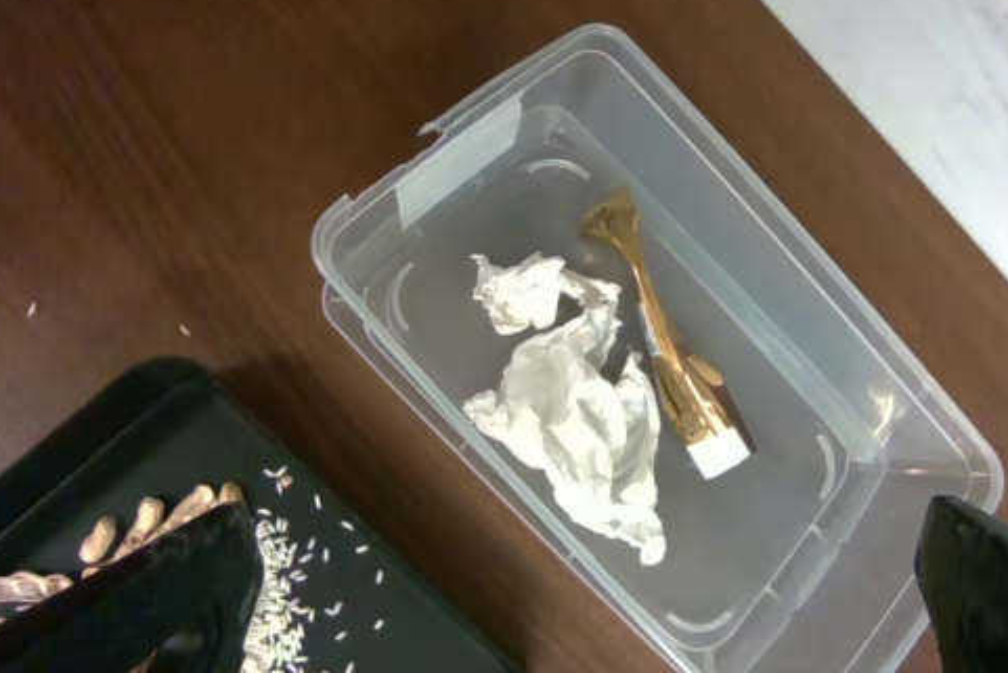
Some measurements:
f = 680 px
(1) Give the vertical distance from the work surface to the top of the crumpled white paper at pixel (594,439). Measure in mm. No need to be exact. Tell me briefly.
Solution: Its top is 42mm up.
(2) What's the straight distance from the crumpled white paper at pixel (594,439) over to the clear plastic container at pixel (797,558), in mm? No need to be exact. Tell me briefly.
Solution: That's roughly 160mm.
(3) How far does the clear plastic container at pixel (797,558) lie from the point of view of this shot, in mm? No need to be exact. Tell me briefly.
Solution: I'd estimate 412mm.
